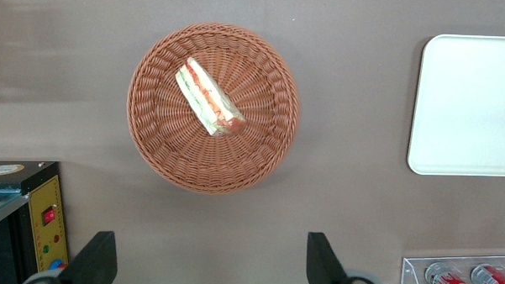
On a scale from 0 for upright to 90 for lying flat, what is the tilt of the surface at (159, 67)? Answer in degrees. 33
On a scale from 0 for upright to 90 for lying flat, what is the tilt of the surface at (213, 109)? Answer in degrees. 50
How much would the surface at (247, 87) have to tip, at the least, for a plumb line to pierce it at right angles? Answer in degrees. 1
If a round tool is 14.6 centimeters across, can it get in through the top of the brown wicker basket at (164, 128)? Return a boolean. true
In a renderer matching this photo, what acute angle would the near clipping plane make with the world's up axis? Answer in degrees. 76
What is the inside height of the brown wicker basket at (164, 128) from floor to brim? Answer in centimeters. 4.4
